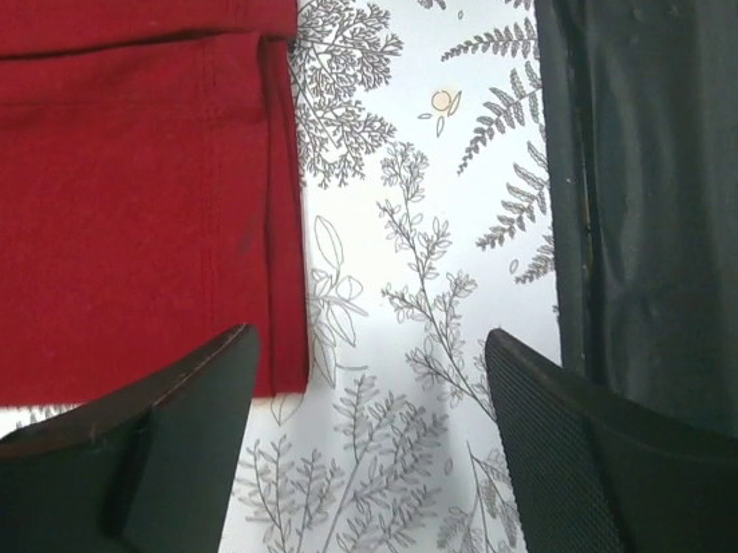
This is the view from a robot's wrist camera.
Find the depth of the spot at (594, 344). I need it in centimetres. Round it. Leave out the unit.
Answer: 20
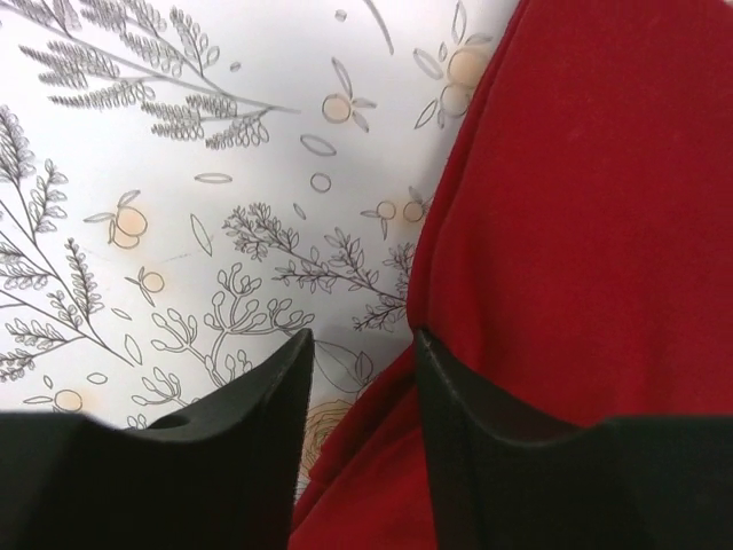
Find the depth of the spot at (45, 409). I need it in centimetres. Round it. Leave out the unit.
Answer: 16
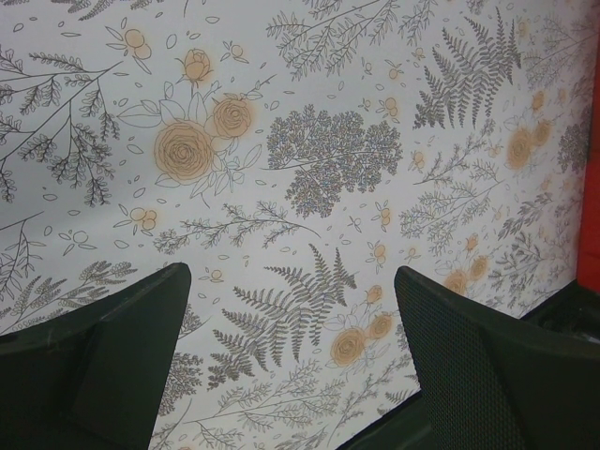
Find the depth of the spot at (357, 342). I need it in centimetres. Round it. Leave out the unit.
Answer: 36
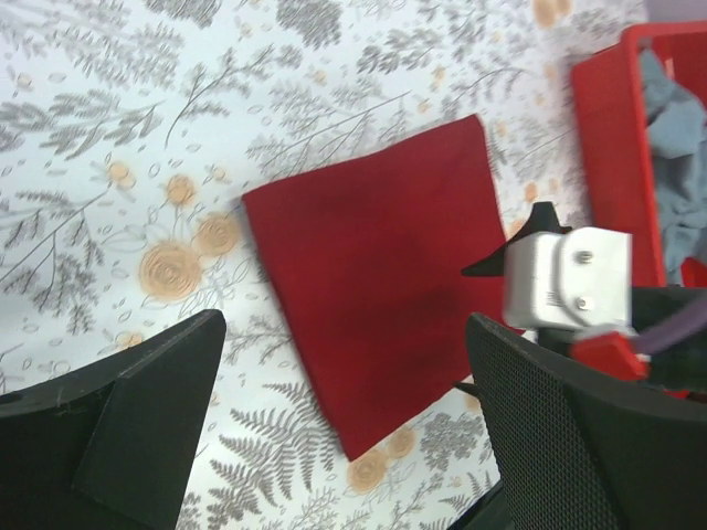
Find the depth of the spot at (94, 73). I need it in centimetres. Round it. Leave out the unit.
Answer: 27
